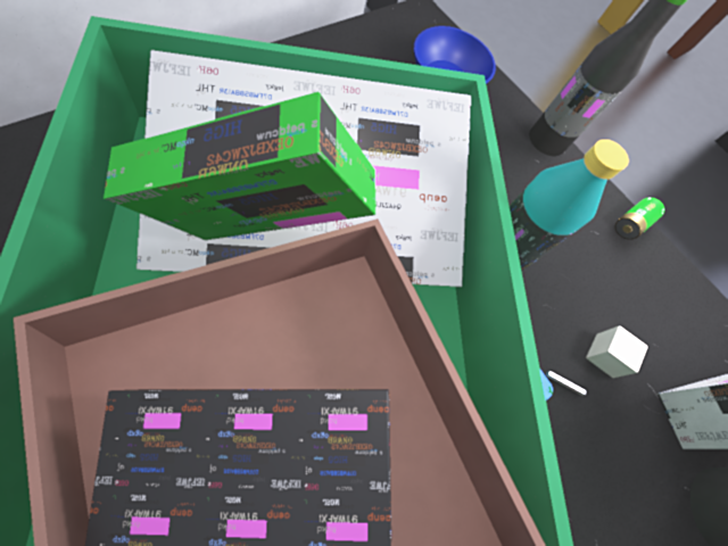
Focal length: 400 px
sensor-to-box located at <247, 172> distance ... 240 mm.
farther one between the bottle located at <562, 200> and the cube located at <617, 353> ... The cube.
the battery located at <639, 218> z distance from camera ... 531 mm.
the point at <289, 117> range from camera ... 232 mm.
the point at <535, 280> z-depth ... 502 mm.
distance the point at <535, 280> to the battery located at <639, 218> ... 172 mm.
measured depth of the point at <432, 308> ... 457 mm.
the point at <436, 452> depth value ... 320 mm.
